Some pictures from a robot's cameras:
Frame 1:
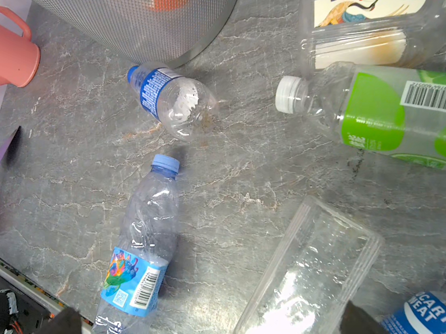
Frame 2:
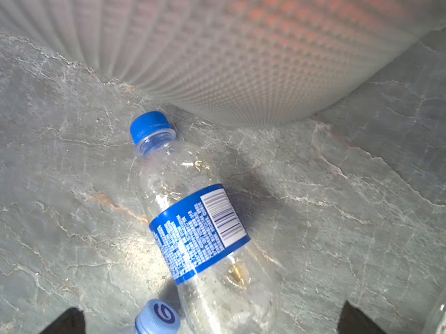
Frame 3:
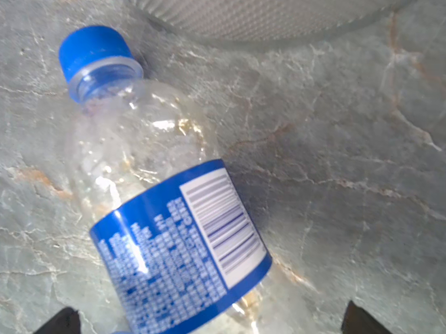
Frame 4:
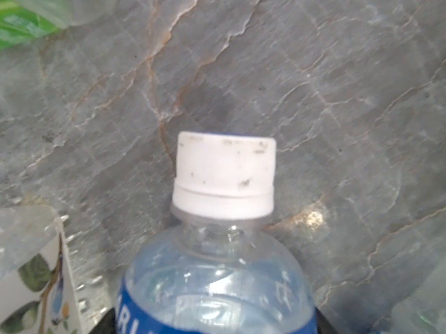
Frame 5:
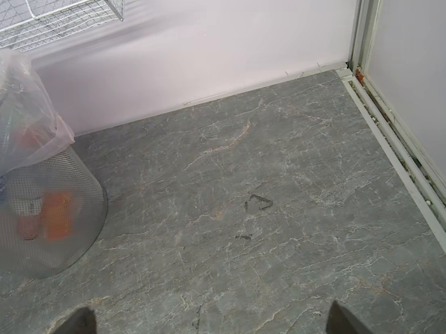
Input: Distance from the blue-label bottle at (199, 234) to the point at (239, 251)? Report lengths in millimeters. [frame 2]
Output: Around 27 mm.
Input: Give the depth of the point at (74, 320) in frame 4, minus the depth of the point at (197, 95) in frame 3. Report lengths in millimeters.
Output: -25 mm.
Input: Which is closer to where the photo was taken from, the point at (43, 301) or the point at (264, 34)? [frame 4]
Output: The point at (43, 301).
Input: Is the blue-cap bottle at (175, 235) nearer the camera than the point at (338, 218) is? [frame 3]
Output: Yes.
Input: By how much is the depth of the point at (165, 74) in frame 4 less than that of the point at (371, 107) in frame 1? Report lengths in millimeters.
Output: 91 mm.
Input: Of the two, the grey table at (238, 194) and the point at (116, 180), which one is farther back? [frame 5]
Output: The point at (116, 180).
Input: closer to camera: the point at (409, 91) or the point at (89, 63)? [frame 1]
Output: The point at (409, 91).
